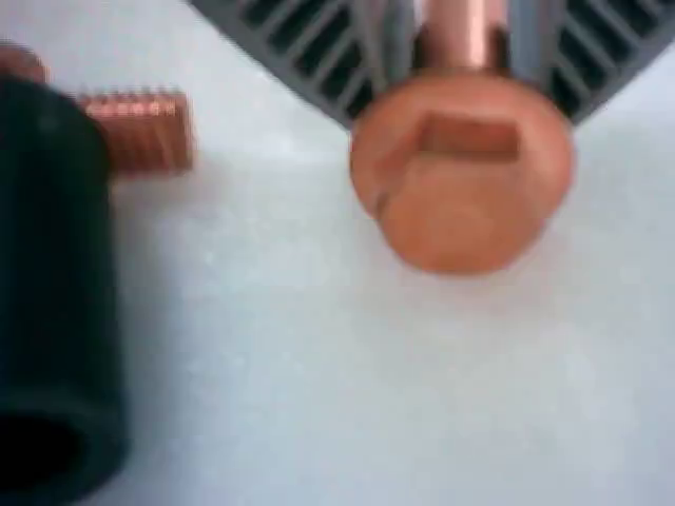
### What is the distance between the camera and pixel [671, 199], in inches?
4.4in

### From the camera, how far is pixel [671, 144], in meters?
0.104m

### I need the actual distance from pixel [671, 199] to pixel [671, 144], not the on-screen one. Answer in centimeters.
1.5cm

